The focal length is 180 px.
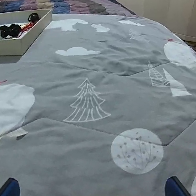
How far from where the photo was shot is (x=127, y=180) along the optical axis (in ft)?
0.502

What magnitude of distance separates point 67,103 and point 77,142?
0.196ft

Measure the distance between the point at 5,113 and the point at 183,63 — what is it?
0.345 meters

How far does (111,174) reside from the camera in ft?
0.511

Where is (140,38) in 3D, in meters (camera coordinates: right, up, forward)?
(0.102, 0.146, 0.418)

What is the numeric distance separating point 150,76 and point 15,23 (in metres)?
0.425

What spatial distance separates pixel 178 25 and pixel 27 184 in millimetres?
2997

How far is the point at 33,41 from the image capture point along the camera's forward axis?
36.1 centimetres

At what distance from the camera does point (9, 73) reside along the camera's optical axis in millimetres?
270

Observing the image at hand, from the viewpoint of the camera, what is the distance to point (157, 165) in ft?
0.550

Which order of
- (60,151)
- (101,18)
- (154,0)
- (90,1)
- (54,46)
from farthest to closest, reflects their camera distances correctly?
(154,0), (90,1), (101,18), (54,46), (60,151)

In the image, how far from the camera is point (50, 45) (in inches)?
13.91

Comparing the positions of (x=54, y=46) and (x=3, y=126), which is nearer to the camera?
(x=3, y=126)

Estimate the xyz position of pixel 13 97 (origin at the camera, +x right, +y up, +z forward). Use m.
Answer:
(-0.112, 0.004, 0.225)

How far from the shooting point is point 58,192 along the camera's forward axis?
138mm

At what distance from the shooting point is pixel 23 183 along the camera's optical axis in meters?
0.140

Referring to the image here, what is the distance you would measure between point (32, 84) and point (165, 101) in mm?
190

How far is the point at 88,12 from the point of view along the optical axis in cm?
137.2

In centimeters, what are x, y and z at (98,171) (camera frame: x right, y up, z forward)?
(0.1, -6.7, 15.7)

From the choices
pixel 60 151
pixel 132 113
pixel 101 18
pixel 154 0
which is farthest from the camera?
pixel 154 0

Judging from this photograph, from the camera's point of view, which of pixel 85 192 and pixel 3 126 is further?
pixel 3 126

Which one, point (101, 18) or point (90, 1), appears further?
point (90, 1)

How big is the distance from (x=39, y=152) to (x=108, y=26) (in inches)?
15.44
